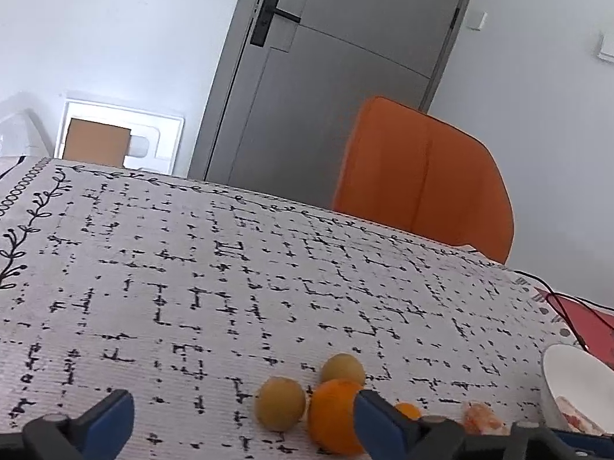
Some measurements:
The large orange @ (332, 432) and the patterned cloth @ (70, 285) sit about 180 mm from each other.
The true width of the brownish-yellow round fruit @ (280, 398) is 26 mm.
